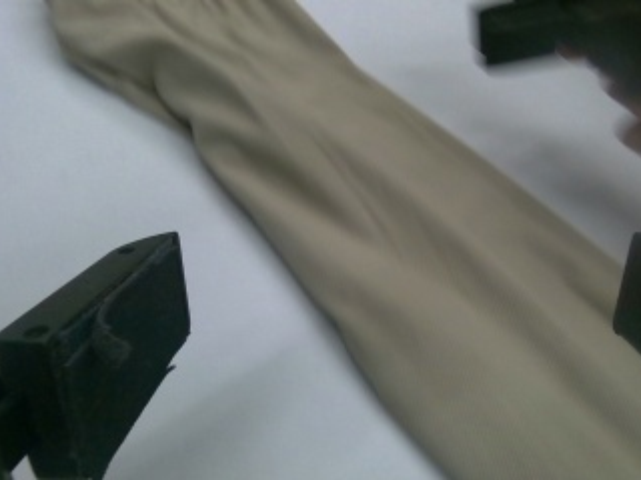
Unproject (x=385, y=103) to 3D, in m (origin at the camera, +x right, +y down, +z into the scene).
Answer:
(0.041, -0.086, 0.271)

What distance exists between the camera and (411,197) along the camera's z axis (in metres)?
0.221

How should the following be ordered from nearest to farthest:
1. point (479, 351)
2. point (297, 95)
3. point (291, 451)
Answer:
point (291, 451), point (479, 351), point (297, 95)

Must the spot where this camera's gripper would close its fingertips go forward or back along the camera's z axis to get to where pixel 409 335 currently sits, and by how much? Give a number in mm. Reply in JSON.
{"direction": "forward", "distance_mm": 57}

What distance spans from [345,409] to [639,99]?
231 millimetres

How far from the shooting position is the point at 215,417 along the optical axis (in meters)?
0.133

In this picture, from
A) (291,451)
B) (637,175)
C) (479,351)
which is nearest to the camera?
(291,451)

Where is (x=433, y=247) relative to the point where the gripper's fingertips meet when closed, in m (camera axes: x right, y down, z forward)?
(0.035, 0.001, 0.091)

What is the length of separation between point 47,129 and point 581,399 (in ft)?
0.812

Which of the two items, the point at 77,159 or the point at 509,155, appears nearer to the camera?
the point at 77,159

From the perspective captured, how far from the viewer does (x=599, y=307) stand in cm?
20.5

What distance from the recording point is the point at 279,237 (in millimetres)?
181

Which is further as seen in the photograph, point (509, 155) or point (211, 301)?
point (509, 155)

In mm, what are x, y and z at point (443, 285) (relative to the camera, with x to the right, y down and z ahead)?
(55, 20, 188)

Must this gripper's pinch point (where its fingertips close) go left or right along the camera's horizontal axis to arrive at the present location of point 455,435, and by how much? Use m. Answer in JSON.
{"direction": "right", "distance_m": 0.028}

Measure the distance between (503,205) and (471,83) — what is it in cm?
14.4

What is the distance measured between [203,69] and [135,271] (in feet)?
0.616

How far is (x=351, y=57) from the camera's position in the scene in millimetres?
305

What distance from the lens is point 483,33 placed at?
23.5 centimetres

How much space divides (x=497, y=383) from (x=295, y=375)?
7.9 cm

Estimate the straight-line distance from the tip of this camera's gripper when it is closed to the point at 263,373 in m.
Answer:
0.066

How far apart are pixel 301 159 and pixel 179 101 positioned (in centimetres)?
6.6

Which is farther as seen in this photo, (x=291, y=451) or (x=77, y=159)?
(x=77, y=159)

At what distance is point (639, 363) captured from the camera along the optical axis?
190 mm

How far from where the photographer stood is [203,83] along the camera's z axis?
0.231 m

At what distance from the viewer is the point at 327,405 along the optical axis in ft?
0.472

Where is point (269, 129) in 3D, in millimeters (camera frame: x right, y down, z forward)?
(-25, -56, 223)
